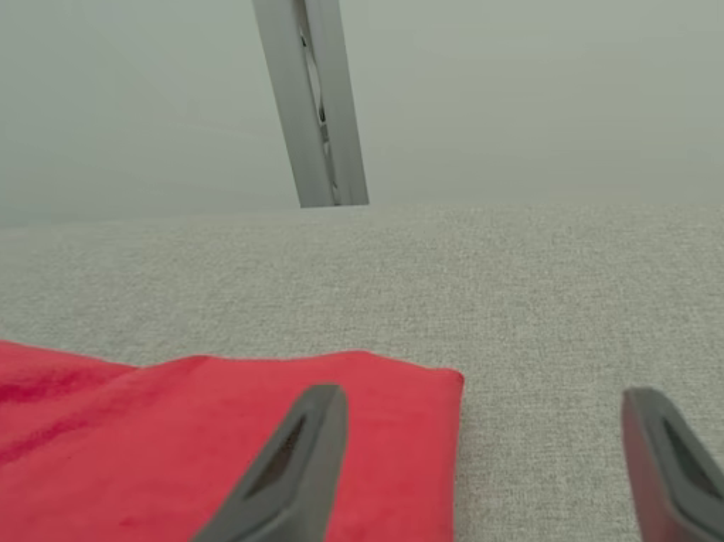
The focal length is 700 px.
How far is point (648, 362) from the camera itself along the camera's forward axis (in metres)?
0.262

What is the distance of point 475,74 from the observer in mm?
699

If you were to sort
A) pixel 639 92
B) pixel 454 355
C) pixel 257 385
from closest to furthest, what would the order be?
pixel 257 385 < pixel 454 355 < pixel 639 92

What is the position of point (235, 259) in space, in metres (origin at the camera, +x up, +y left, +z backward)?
(0.005, 0.067, -0.398)

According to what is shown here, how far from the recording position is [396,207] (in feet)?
1.463

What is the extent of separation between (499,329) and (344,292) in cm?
8.3

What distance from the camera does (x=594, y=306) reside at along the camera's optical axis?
0.303 meters

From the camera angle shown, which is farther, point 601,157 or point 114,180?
point 114,180

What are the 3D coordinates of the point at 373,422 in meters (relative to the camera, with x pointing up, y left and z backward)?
(-0.048, -0.004, -0.218)

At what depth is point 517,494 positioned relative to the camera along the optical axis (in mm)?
216

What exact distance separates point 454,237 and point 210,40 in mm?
433

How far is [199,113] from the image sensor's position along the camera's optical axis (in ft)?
2.484

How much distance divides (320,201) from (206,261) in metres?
0.400

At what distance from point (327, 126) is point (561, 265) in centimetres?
45.2

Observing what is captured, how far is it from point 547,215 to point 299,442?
1.125ft

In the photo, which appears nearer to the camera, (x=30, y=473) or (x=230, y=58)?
(x=30, y=473)

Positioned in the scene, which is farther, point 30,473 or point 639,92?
point 639,92

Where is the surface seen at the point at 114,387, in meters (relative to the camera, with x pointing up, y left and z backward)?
(-0.039, 0.081, -0.239)

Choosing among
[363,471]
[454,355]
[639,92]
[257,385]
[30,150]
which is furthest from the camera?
[30,150]

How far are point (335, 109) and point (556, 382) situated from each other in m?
0.529

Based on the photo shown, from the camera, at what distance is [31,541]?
191 millimetres

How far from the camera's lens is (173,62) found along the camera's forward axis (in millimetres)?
736

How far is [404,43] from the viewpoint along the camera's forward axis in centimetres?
69.7
